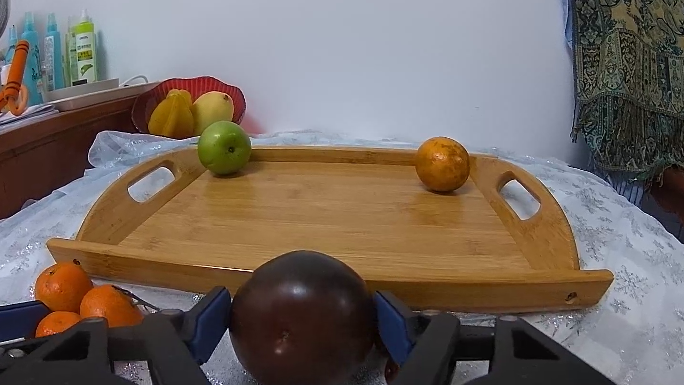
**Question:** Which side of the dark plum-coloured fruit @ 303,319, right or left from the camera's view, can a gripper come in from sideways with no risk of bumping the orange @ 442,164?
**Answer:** left

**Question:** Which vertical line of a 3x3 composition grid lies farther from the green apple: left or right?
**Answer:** right

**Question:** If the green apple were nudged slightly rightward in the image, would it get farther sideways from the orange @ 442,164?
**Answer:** no

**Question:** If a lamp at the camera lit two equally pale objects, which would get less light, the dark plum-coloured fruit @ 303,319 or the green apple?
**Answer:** the green apple

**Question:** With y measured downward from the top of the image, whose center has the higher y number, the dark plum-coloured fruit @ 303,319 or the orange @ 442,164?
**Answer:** the dark plum-coloured fruit

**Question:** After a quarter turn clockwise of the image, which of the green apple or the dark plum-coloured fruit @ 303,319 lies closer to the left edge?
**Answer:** the dark plum-coloured fruit

